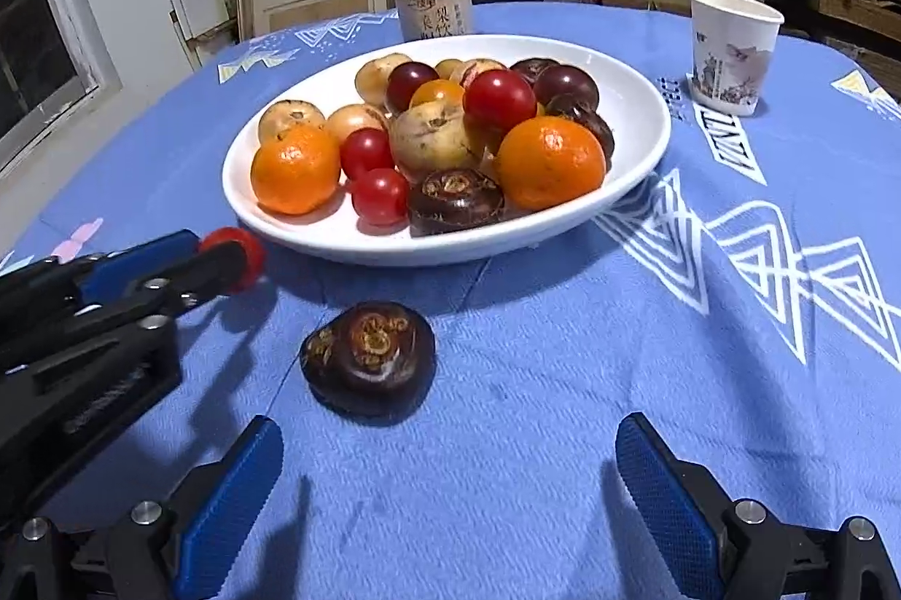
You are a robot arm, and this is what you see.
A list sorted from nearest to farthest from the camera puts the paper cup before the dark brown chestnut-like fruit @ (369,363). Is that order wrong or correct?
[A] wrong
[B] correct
A
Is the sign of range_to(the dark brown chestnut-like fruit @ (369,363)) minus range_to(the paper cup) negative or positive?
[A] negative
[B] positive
A
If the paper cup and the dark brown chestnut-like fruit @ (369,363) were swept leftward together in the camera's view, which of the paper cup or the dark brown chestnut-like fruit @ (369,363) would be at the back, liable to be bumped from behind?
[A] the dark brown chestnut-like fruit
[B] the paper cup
B
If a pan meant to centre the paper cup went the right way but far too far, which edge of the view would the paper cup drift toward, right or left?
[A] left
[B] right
A
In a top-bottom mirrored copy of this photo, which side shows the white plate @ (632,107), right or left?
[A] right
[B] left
A
